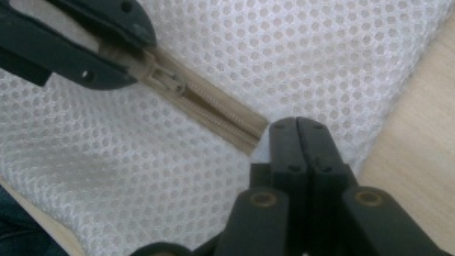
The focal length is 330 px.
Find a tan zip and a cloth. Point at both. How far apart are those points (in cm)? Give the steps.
Tan zip: at (210, 106), depth ≈ 11.4 cm
Cloth: at (303, 21), depth ≈ 11.5 cm
Gap in the image plane ≈ 4.4 cm
Depth gap = 11.5 − 11.4 = 0.1 cm
Straight-line distance = √(gap in the image plane² + depth gap²) = √(4.4² + 0.1²) = 4.4 cm
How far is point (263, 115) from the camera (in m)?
0.113
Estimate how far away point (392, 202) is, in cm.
6.2
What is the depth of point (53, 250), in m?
0.222
